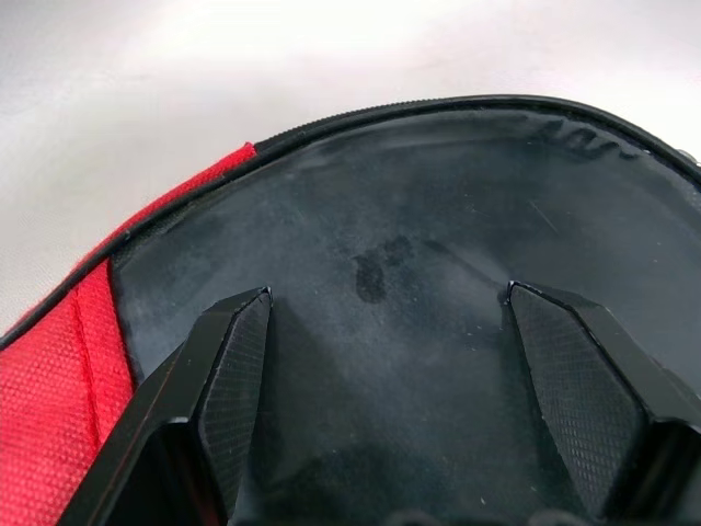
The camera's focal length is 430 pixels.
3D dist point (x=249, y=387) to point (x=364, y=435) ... 28 millimetres
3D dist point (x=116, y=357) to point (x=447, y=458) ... 73 millimetres
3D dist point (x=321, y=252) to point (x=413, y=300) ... 27 millimetres
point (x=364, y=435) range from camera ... 92 millimetres
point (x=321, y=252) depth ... 113 millimetres
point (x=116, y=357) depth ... 91 millimetres
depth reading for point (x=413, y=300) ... 108 millimetres
